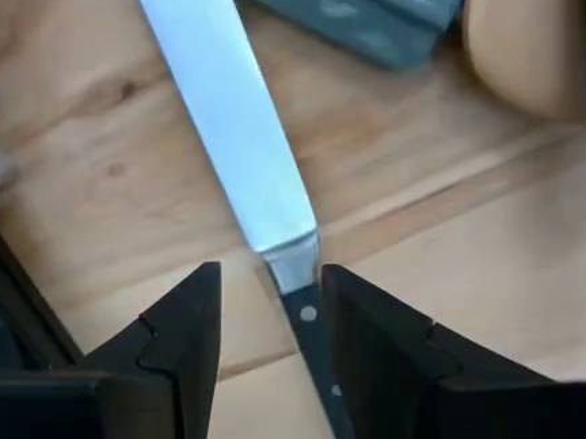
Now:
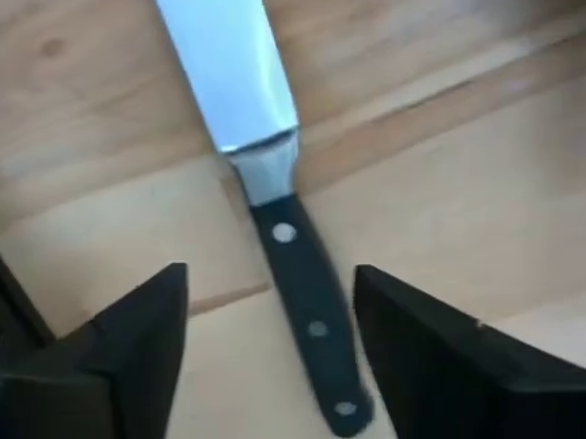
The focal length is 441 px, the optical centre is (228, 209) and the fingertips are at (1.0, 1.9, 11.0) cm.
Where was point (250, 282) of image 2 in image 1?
[279, 348]
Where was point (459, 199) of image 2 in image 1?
[454, 277]
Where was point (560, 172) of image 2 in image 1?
[535, 254]
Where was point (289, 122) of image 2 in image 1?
[310, 225]
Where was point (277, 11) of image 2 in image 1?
[296, 137]
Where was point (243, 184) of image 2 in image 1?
[274, 276]
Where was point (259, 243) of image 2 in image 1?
[287, 318]
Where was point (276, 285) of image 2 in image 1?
[301, 352]
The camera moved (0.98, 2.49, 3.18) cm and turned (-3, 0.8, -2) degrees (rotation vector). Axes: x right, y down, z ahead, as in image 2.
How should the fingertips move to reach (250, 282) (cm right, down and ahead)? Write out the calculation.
Match in image 1: (279, 348)
Lens distortion: small
With the camera's turn undone = (279, 348) rotated by (3, -0.8, 2) degrees = (268, 324)
Shift in y = 324 - 282 = 42 px
Pixels from centre = 324 - 209 = 115 px
Depth = (focal length · move down - pixels from centre · move ahead) / shift = (441 · 2.49 - 115 · 3.18) / 42 = (1098.09 - 365.7) / 42 = 732.39 / 42 = 17.4 cm
Right of the camera = (x - centre x) · depth / focal length = (250 - 228) · 17.4 / 441 = 0.9 cm
Down from the camera = (y - centre y) · depth / focal length = (282 - 209) · 17.4 / 441 = 2.9 cm
Offset = (right, down, depth) - fingertips = (0.9, 2.9, 17.4) - (1.0, 1.9, 11.0) = (-0.1, 1.0, 6.4) cm
If I closed now, would that point be between the fingertips? no
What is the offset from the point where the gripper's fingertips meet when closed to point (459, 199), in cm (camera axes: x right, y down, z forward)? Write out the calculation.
Match in image 1: (454, 277)
Lens distortion: small
With the camera's turn undone = (454, 277) rotated by (3, -0.8, 2) degrees = (443, 261)
Shift in y = 261 - 199 = 62 px
Pixels from centre = 261 - 209 = 52 px
Depth = (focal length · move down - pixels from centre · move ahead) / shift = (441 · 2.49 - 52 · 3.18) / 62 = (1098.09 - 165.36) / 62 = 932.73 / 62 = 15.0 cm
Right of the camera = (x - centre x) · depth / focal length = (459 - 228) · 15.0 / 441 = 7.9 cm
Down from the camera = (y - centre y) · depth / focal length = (199 - 209) · 15.0 / 441 = -0.3 cm
Offset = (right, down, depth) - fingertips = (7.9, -0.3, 15.0) - (1.0, 1.9, 11.0) = (6.9, -2.2, 4.0) cm
If I closed now, would that point be between the fingertips? no
